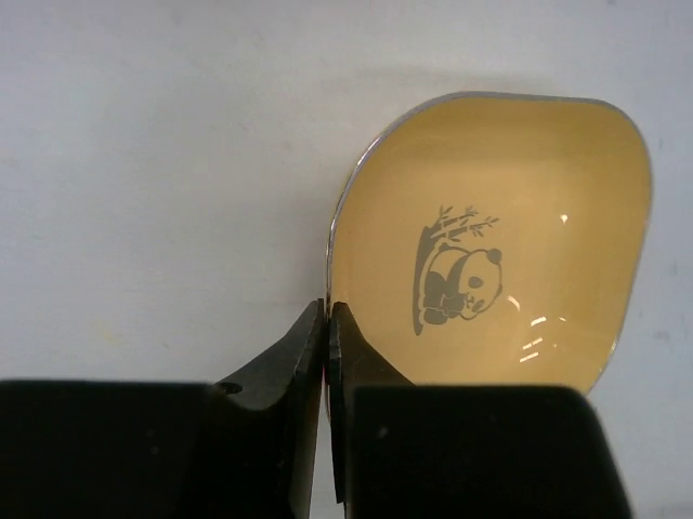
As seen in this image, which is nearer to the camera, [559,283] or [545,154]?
[545,154]

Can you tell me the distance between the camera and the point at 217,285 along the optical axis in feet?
0.75

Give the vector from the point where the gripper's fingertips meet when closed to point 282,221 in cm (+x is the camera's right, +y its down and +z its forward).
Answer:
(-2.7, -4.0, 7.1)

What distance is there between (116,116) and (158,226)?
5.8 centimetres

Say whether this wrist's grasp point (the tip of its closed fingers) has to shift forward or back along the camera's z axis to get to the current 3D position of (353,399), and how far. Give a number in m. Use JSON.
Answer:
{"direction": "back", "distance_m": 0.115}

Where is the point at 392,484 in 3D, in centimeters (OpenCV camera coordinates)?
(0.3, 1.5, 3.0)

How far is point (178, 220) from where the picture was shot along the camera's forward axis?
0.22 meters

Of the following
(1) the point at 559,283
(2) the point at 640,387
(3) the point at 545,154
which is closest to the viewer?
(3) the point at 545,154

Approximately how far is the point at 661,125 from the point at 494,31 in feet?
0.32

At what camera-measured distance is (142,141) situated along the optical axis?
0.699 ft

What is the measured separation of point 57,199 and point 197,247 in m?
0.08

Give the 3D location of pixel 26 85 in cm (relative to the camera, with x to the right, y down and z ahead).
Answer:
(-15.9, -8.9, 20.8)

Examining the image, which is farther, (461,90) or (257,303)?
(257,303)

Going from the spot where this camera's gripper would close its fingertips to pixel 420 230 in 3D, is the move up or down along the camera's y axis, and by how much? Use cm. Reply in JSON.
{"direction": "up", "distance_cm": 3.3}

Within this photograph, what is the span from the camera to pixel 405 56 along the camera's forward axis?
0.669ft

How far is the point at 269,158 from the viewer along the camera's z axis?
214 millimetres

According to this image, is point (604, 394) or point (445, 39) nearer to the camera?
point (445, 39)

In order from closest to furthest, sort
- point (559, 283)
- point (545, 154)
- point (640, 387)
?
point (545, 154) < point (559, 283) < point (640, 387)

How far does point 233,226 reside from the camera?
22.1cm

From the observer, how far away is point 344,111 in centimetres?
20.9

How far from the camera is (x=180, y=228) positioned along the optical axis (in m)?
0.22

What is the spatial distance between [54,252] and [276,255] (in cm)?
12.0

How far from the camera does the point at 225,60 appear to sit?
0.20 metres

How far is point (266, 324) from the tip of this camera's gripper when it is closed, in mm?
92

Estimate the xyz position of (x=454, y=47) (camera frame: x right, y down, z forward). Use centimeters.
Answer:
(5.2, -10.6, 20.3)

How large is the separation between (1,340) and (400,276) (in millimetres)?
225

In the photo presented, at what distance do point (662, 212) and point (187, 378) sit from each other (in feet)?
0.89
